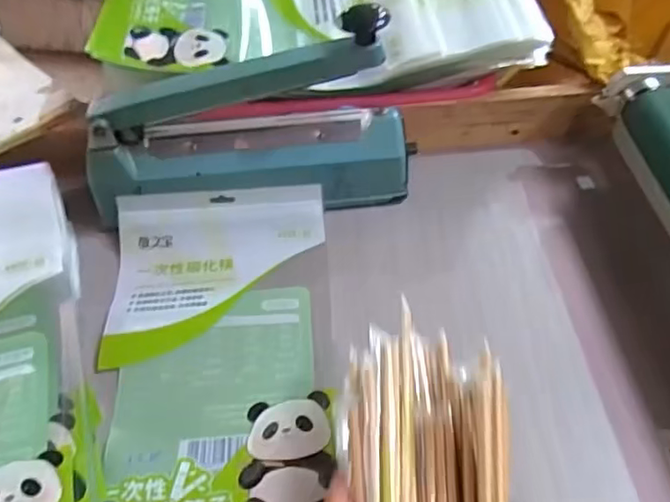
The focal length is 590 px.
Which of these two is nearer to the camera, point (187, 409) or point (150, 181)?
point (187, 409)

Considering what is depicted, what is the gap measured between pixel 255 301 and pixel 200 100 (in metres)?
0.191

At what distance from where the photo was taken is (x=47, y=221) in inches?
21.42

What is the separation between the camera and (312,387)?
486 millimetres

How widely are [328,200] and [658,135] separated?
30.2cm

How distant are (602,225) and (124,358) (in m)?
0.462

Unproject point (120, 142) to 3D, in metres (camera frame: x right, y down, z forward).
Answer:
(-0.195, -0.099, 0.549)

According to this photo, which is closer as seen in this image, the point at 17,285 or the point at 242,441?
the point at 242,441

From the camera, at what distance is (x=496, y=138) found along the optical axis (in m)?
0.656

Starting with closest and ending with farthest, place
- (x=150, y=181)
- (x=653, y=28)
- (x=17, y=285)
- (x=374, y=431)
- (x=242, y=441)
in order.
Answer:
(x=374, y=431), (x=242, y=441), (x=17, y=285), (x=150, y=181), (x=653, y=28)

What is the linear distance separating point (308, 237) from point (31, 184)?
25.9 centimetres

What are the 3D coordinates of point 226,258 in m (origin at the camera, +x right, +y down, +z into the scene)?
(-0.104, 0.007, 0.574)

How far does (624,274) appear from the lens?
0.539m

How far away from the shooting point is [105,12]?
2.038 feet

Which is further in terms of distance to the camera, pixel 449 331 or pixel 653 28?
pixel 653 28

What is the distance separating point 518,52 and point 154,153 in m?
0.370

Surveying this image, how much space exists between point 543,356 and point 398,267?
15.3 centimetres

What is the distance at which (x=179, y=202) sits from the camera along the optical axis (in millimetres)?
576

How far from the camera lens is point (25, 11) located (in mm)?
845

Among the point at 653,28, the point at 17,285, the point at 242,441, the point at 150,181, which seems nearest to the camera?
the point at 242,441

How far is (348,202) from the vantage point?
1.968 ft

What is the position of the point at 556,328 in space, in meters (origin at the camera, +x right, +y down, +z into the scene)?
(0.194, 0.068, 0.512)

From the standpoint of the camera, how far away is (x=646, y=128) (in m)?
0.517
